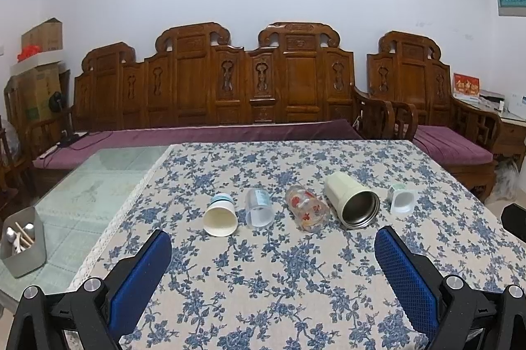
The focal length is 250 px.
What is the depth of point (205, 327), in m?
0.301
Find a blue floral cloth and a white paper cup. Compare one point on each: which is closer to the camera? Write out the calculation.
Blue floral cloth: at (279, 311), depth ~ 33.2 cm
White paper cup: at (220, 220), depth ~ 48.6 cm
Compare the depths: 33.2 < 48.6
Answer: blue floral cloth
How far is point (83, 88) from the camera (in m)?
1.522
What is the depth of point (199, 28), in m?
1.461
